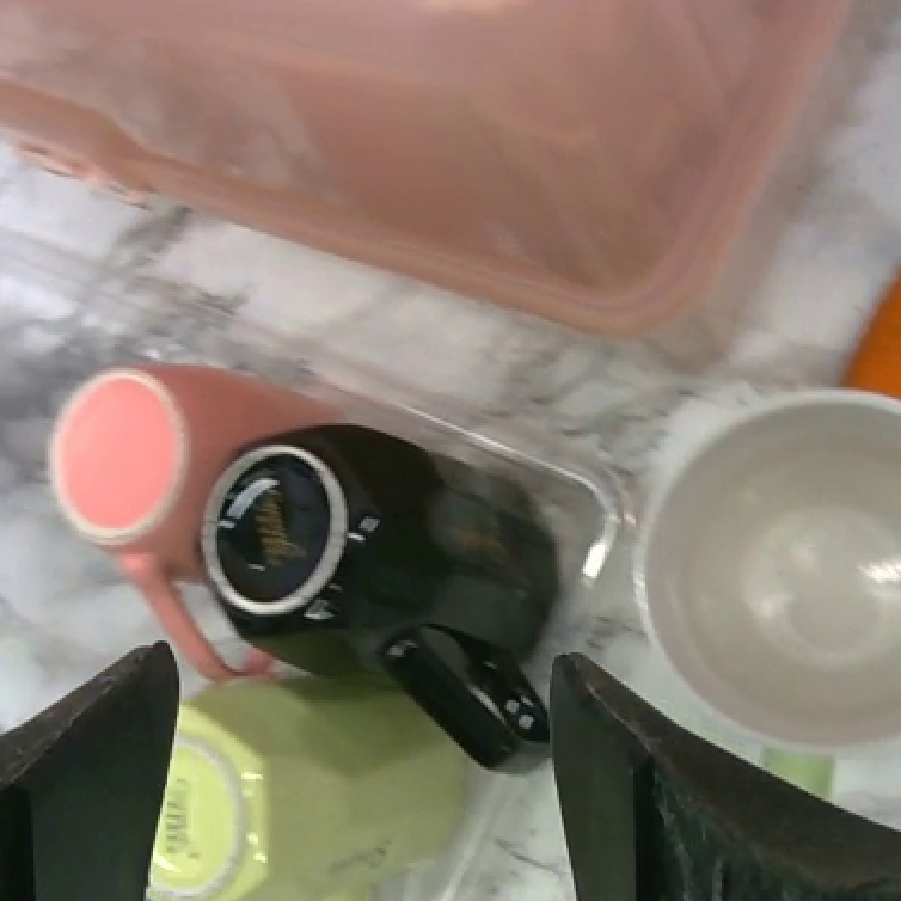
1. Which arrow key, left or right, moves a cursor on this image from the black mug @ (388, 560) toward the pink mug @ (161, 464)?
A) left
B) right
A
2. Which side of the frame should the arm head for if it wants to touch the pink mug @ (161, 464): right or left?
A) right
B) left
B
3. If the gripper's shell got scuffed by the pale green mug @ (830, 572), which side, left or right in the camera's view, would the scuff most likely be on?
A) left
B) right
B
4. If the image were mistakenly rotated a full 360 degrees, which side of centre would the pale green mug @ (830, 572) land on, right or left?
A) right
B) left
A
